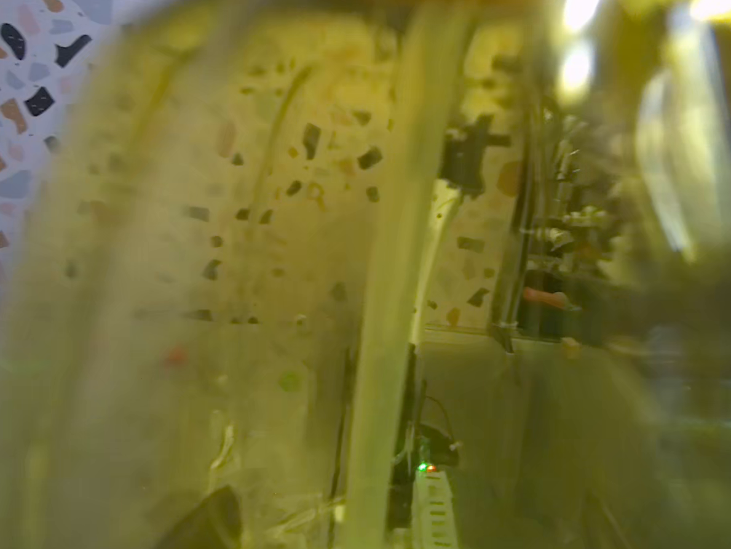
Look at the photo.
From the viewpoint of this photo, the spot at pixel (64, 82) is twenty-six inches away.
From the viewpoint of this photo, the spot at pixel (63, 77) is twenty-six inches away.
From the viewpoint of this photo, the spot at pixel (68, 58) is twenty-six inches away.
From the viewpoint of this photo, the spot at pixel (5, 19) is twenty-five inches away.
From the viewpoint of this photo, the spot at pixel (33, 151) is twenty-seven inches away.
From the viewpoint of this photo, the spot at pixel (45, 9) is twenty-five inches away.
